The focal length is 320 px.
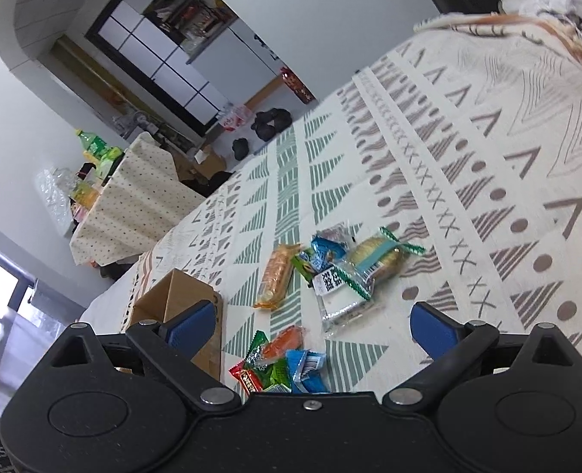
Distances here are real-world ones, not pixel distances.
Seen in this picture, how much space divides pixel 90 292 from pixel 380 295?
196.3 centimetres

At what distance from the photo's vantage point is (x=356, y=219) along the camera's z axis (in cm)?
40.2

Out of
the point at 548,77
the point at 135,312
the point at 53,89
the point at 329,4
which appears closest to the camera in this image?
the point at 548,77

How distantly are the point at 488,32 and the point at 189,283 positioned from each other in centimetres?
61.0

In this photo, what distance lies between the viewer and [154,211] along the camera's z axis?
44.15 inches

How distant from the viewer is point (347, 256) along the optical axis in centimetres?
33.0

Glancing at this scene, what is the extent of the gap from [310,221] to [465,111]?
0.883 feet

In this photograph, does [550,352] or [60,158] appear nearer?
[550,352]

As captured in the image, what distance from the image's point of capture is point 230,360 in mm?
419

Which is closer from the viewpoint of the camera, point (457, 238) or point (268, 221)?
point (457, 238)

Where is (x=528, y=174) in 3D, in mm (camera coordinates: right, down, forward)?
(230, -59, 244)

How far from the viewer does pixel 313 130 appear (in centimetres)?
63.4

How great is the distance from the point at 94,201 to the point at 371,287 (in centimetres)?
110.6

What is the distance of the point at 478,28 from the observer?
0.37 metres

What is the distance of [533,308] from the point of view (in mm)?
191

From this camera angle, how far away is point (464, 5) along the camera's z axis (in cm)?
43.6

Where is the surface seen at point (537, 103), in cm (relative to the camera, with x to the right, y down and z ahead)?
(27.1, -14.6, 25.3)

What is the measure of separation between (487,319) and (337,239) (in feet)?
0.66

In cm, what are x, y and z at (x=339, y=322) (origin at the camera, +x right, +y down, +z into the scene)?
(4.9, 8.9, 31.9)

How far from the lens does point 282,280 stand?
1.369 feet

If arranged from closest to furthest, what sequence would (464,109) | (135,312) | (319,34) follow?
(464,109)
(135,312)
(319,34)

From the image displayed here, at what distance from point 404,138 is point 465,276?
0.779ft

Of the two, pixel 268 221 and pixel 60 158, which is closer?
pixel 268 221
